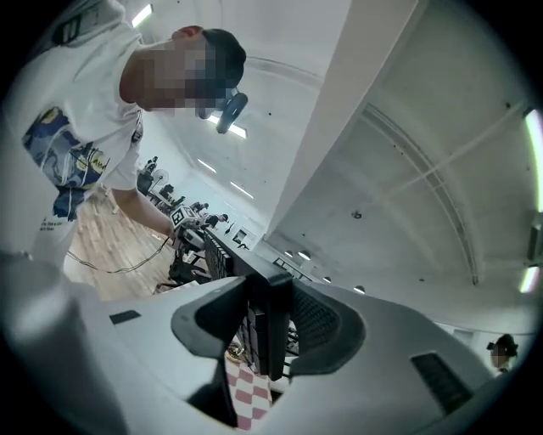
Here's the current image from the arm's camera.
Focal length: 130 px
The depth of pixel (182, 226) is 40.1 cm.
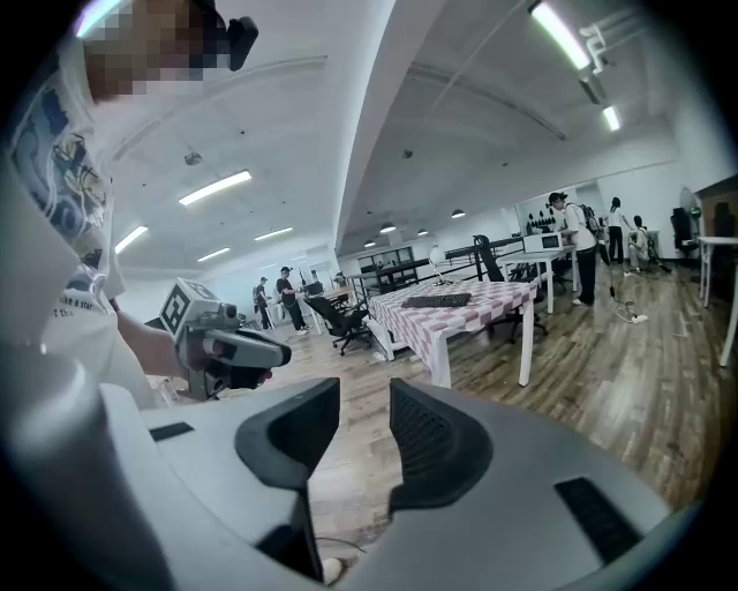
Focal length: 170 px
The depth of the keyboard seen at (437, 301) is 100.7 cm.
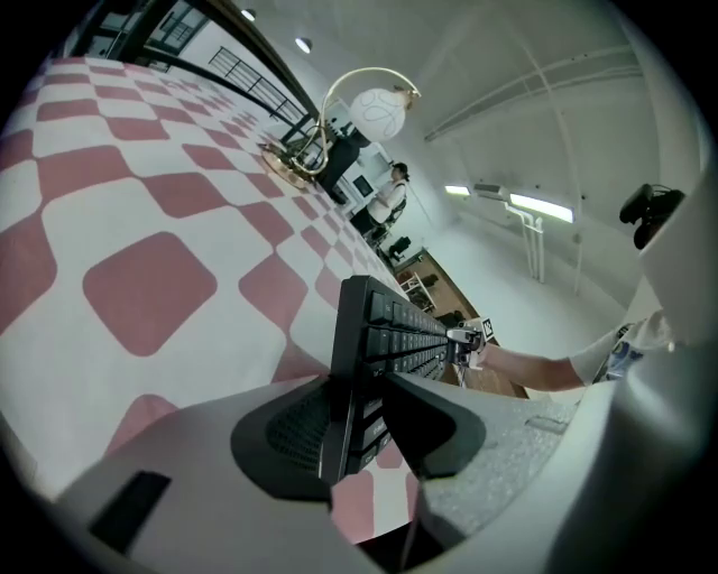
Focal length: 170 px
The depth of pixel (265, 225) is 20.7 cm.
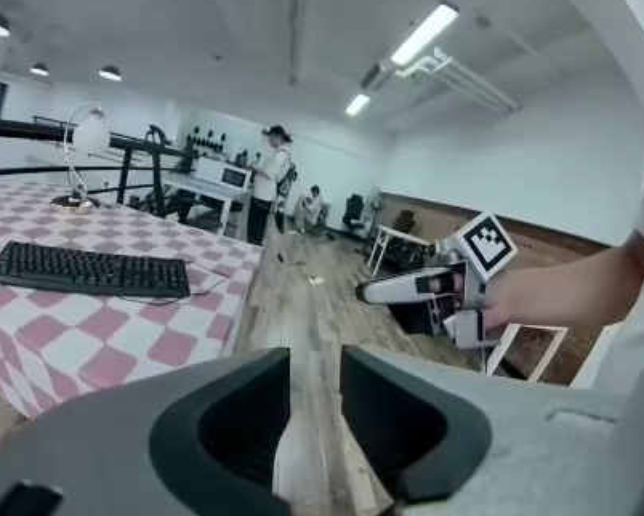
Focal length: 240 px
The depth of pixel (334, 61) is 366.8 cm.
